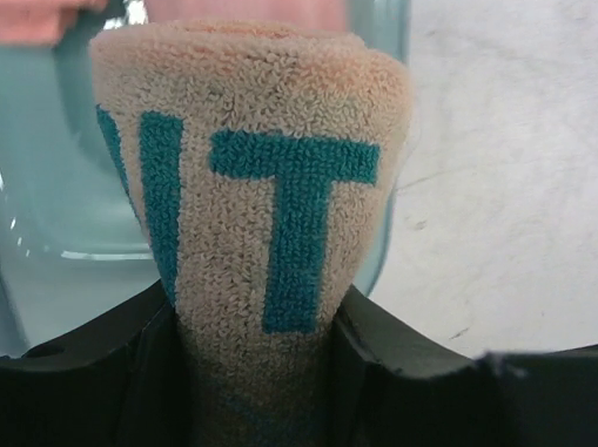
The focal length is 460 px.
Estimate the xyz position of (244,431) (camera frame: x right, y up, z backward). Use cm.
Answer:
(-1.2, -4.5, -9.9)

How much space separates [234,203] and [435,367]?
41 mm

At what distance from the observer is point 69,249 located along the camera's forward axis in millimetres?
295

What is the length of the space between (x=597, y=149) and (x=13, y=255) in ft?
1.356

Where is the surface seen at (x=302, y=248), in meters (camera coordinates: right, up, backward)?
(0.001, -0.004, -0.084)

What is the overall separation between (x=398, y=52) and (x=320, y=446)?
0.824 ft

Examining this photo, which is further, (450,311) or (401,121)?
(450,311)

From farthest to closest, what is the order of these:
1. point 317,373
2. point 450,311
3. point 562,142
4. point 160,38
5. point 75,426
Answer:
point 450,311
point 562,142
point 317,373
point 160,38
point 75,426

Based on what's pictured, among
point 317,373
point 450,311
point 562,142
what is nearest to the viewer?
point 317,373

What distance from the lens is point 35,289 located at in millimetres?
301

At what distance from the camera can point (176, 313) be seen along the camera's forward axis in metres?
0.097

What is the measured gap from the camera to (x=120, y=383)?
0.213 feet

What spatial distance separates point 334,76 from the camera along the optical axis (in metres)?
0.075

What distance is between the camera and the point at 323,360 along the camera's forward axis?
0.322 feet

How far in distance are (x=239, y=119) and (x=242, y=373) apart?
5.1cm

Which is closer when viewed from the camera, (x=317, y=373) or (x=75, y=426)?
(x=75, y=426)

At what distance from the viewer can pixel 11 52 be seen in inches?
9.67

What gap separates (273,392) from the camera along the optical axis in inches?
3.77

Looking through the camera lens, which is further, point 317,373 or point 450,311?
point 450,311

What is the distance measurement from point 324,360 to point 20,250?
26.6 centimetres

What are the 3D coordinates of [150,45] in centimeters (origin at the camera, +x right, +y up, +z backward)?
(-2.4, 2.9, -7.4)

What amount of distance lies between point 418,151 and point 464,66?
0.062m

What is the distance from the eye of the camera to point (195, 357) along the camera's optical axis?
0.096 metres
